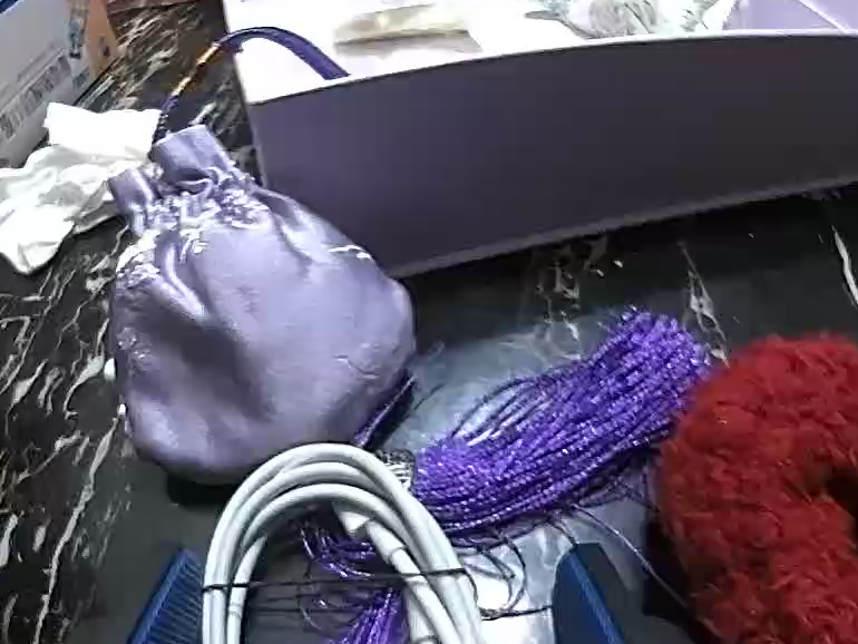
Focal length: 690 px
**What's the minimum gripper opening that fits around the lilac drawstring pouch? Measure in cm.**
6.1 cm.

